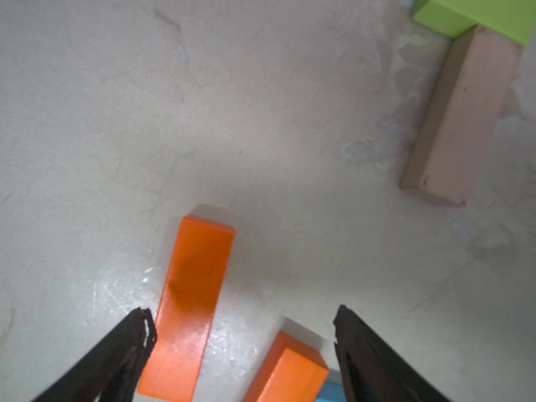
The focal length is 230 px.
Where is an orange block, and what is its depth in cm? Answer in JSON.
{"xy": [204, 239], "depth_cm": 11.6}
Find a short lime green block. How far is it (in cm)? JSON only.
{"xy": [461, 17], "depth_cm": 12.3}
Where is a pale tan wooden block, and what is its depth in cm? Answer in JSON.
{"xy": [441, 173], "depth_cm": 12.2}
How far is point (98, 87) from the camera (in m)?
0.126
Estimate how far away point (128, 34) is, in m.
0.126
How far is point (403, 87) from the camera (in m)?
0.135
